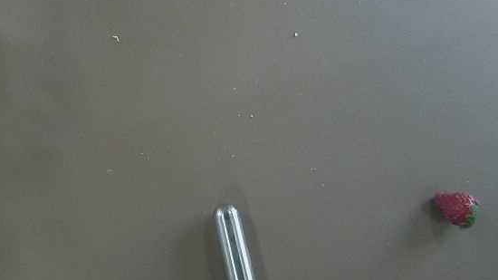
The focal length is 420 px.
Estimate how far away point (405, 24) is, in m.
0.443
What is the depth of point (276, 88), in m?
0.407
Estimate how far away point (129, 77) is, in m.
0.391
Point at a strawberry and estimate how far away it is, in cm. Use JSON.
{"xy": [460, 207], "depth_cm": 37.4}
